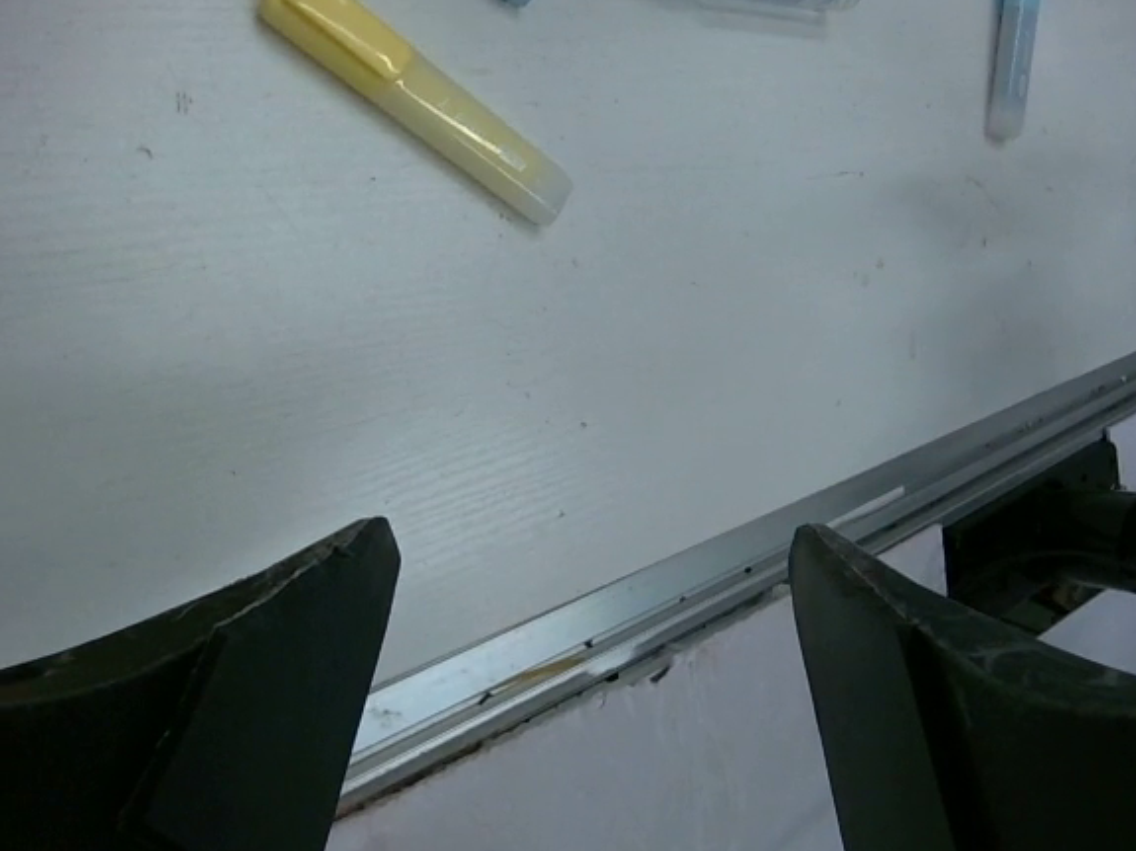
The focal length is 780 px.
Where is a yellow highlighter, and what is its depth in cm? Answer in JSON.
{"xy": [305, 6], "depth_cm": 23.9}
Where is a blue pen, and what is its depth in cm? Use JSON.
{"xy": [1020, 2], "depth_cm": 45.3}
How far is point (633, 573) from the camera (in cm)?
34.1
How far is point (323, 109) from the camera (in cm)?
25.8
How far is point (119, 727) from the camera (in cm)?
6.9
